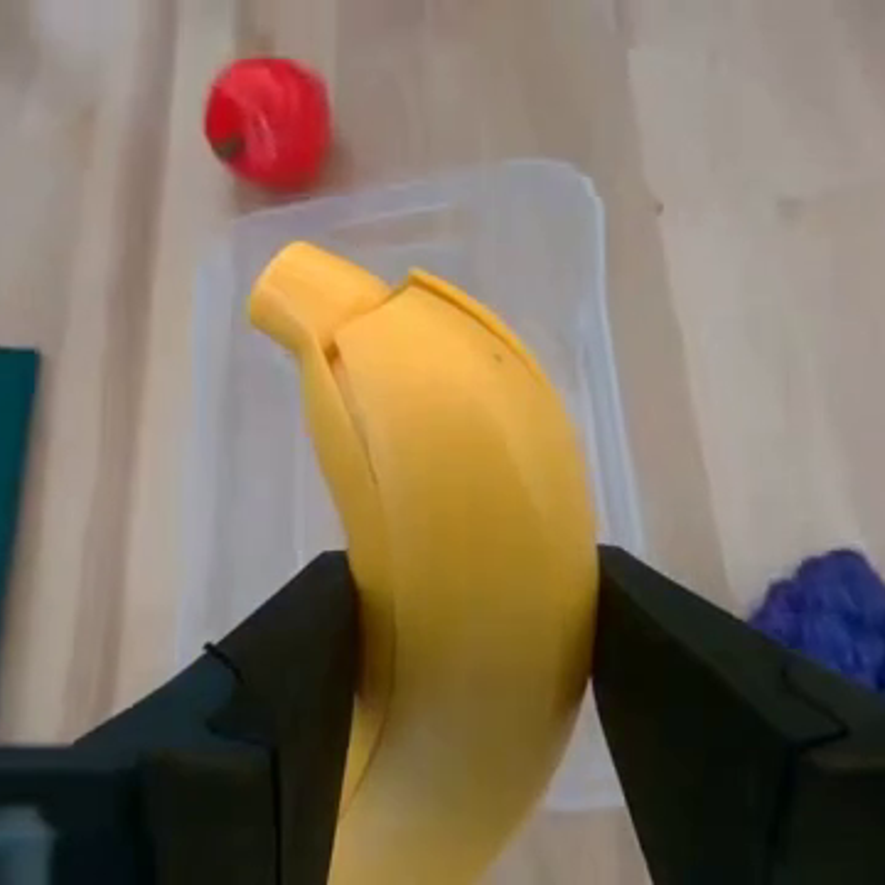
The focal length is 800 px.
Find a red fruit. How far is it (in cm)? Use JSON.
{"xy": [266, 114], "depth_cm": 35.0}
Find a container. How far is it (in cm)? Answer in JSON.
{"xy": [495, 224], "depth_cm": 35.5}
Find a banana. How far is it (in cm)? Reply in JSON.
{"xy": [451, 458], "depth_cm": 9.2}
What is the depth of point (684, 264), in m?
0.328
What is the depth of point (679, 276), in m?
0.326
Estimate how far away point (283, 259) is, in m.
0.101
